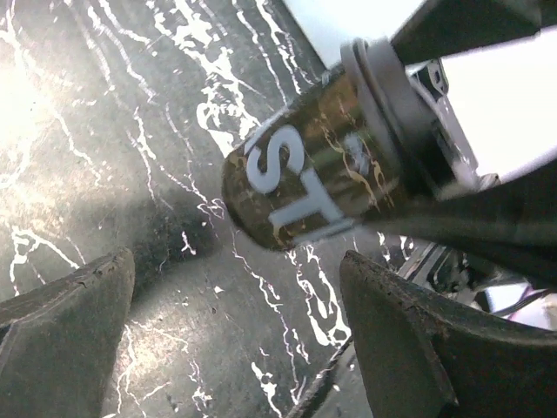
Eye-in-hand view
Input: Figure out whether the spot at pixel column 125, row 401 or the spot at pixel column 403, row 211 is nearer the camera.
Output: spot at pixel column 403, row 211
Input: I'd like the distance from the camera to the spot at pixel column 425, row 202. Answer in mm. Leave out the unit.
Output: 141
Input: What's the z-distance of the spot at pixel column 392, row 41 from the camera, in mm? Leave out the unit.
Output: 189
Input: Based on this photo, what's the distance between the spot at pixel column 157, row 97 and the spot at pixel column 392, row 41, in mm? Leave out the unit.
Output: 146
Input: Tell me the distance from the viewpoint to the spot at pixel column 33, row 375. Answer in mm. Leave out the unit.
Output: 73
